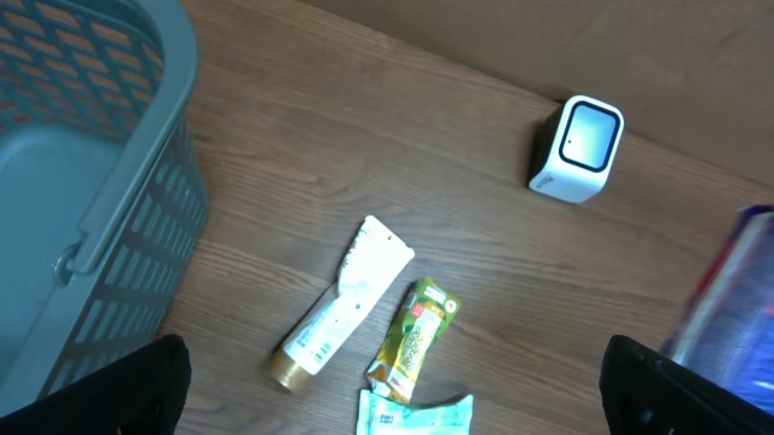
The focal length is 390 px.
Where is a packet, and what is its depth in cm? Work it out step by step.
Position in the image: (431, 307)
Opposite edges: (382, 395), (441, 287)
Apparent span = √((441 - 382)² + (395 - 287)²) = 123 px
Actual span ≈ 13.5 cm
Depth = focal length × actual span / apparent span = 390 × 13.5 / 123 = 42.8 cm
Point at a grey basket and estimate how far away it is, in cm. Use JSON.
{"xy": [103, 191], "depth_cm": 19.5}
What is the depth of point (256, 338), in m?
0.446
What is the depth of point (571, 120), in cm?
51.5
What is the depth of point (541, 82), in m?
0.599
